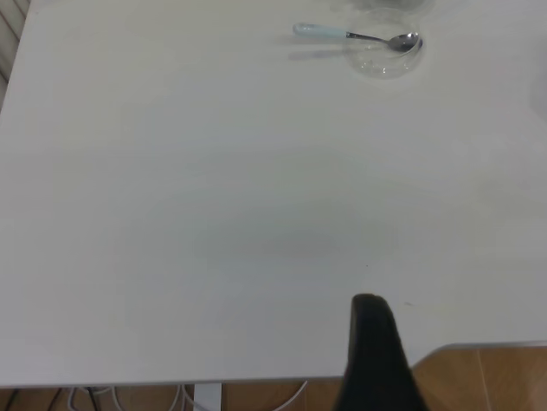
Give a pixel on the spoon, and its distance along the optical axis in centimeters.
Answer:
(344, 33), 60.4 centimeters

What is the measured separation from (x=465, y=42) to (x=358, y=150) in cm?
18.4

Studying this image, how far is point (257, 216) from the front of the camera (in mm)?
514

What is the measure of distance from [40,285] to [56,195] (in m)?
0.093

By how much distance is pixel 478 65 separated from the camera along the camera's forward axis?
0.577m

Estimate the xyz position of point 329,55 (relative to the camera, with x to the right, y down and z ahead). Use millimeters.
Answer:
(62, -167, 595)

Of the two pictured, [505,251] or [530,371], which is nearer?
[505,251]

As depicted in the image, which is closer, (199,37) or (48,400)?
(199,37)

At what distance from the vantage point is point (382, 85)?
1.882 feet

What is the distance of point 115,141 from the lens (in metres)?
0.559

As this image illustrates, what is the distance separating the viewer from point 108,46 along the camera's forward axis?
616mm

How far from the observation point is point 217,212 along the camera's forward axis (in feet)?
1.700

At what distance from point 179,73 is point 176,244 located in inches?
8.06

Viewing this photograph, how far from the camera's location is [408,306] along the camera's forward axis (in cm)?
46.8

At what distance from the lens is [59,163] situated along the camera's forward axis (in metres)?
0.550

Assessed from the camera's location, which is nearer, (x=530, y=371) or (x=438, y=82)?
(x=438, y=82)

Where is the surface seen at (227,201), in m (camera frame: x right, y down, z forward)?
(-0.046, -0.004, 0.523)

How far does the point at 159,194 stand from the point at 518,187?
1.147ft
